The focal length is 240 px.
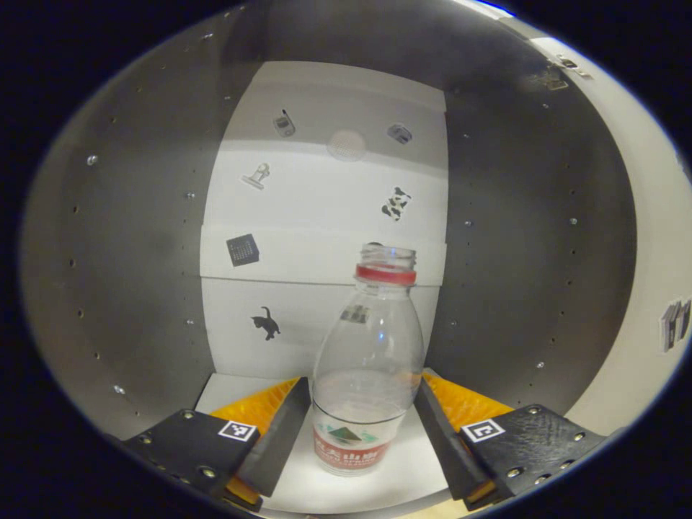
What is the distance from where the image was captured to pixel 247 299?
299 millimetres

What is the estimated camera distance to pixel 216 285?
0.29m

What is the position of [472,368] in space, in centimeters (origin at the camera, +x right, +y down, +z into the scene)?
(17.1, 17.1, 24.8)

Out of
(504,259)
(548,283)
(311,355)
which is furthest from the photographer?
(311,355)

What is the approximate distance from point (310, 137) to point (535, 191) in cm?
31.5

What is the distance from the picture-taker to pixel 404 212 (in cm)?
33.9

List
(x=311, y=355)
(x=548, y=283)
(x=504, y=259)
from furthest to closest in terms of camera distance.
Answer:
(x=311, y=355) > (x=504, y=259) > (x=548, y=283)

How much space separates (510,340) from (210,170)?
461mm

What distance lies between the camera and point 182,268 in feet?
0.73

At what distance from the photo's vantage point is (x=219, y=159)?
27.2cm

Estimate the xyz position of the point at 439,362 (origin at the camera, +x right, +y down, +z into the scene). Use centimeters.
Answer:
(15.2, 19.5, 32.3)

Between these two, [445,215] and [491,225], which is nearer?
[491,225]

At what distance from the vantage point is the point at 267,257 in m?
0.30

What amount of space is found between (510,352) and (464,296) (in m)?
0.12

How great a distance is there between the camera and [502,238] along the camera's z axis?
9.17 inches

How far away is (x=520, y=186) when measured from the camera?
20.0cm

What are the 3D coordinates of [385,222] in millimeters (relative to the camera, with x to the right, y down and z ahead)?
(58, -63, 334)

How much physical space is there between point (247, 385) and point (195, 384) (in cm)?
8.9

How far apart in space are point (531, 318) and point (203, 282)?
412 mm

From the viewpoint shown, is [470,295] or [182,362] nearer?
[182,362]

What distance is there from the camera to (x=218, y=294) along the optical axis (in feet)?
0.95

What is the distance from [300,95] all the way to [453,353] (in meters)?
0.54

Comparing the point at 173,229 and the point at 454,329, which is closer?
the point at 173,229
